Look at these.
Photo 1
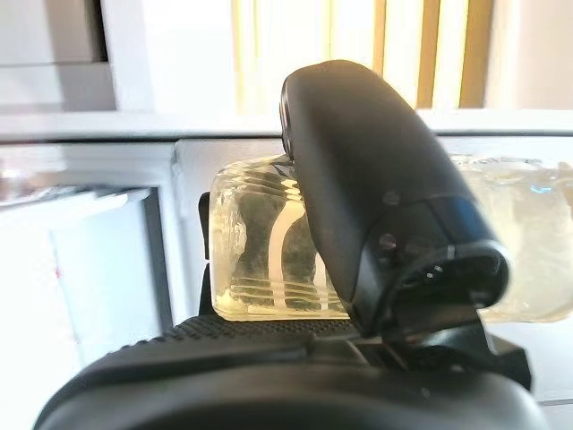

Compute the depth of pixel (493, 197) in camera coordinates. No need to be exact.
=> 8 centimeters
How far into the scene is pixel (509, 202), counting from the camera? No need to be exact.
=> 8 centimeters
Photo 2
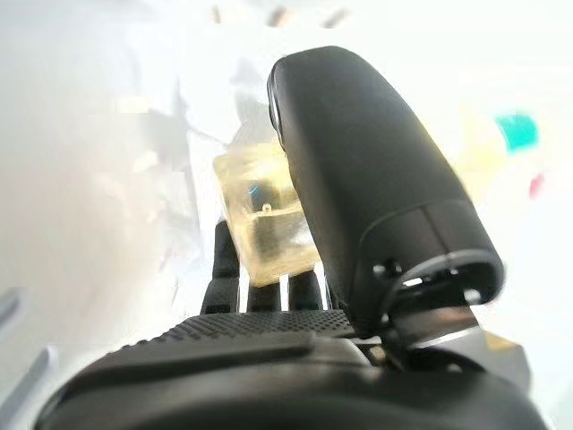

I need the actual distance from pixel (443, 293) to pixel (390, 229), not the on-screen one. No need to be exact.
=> 2 centimeters
